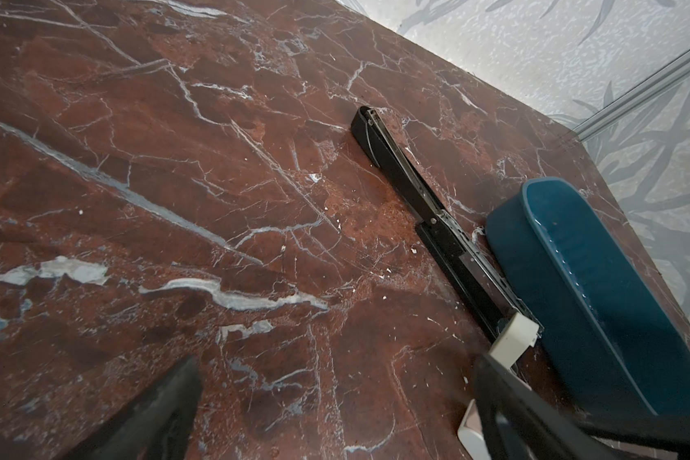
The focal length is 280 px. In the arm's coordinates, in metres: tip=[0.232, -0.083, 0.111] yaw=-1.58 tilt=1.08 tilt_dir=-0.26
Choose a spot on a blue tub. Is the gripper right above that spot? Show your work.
Blue tub: at (536, 233)
Spot straight below the gripper: (260, 384)
Error right in the image ≈ 0.246 m
Error up in the image ≈ 0.121 m
Image right, in the arm's axes = (cos(yaw), sin(yaw)) = (cos(-1.58), sin(-1.58)) = (-0.009, -1.000)
Image up, in the arm's axes = (-sin(yaw), cos(yaw)) = (1.000, -0.009)
Move = error right · image right + error up · image up = 0.246 · (-0.009, -1.000) + 0.121 · (1.000, -0.009) = (0.119, -0.247) m
Target = tip + move = (0.232, -0.083) + (0.119, -0.247) = (0.351, -0.330) m
Length of the move = √(0.119² + (-0.247)²) = 0.274 m
Lined up (within 0.02 m)? 0.274 ≥ 0.02, so no
